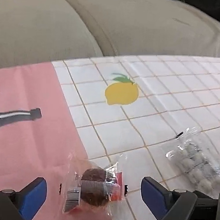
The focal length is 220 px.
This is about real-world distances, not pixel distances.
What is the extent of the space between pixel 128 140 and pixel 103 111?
0.055 m

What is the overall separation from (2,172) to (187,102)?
0.933 ft

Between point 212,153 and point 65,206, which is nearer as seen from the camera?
point 65,206

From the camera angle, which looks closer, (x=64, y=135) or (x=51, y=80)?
(x=64, y=135)

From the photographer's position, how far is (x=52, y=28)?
1.528 feet

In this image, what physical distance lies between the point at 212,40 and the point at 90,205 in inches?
24.86

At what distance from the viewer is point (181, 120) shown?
29.8cm

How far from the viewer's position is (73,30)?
48.6 centimetres

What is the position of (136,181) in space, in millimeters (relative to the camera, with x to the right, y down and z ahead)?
(28, 74, 215)

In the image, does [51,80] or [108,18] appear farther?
[108,18]

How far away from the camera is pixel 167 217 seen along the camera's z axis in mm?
74

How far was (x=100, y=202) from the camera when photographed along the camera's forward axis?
17.3 cm

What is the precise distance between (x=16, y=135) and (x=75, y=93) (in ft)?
0.347

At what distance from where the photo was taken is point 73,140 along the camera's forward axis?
0.240 m

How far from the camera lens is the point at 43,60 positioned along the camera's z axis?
0.370 m

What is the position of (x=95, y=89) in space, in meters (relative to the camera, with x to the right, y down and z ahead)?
(-0.021, -0.030, 0.318)

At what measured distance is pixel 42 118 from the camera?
258mm
